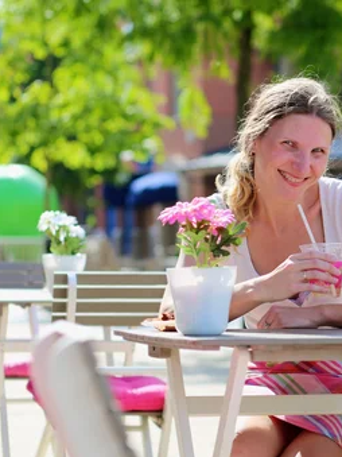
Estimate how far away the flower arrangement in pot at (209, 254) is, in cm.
445.8
